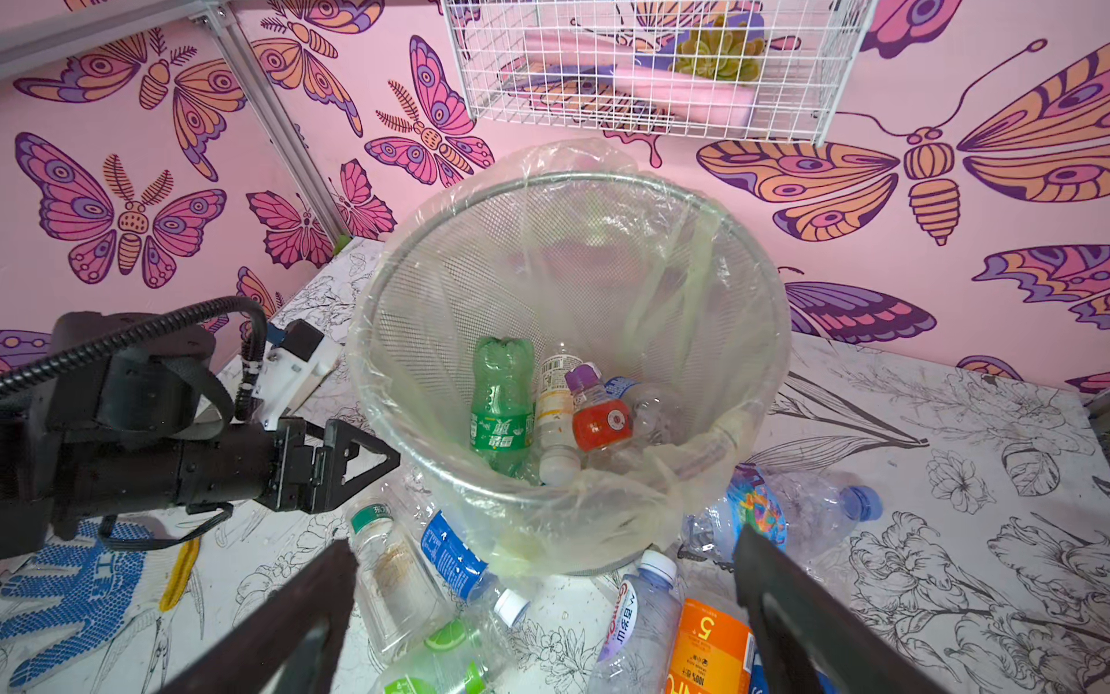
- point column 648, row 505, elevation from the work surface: 287 mm
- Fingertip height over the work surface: 349 mm
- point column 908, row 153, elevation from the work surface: 234 mm
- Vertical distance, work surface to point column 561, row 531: 278 mm
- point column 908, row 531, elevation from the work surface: 0 mm
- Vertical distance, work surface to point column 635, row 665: 44 mm
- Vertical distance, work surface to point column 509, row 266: 217 mm
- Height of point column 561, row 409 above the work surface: 117 mm
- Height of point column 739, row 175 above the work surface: 195 mm
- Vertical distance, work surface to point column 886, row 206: 183 mm
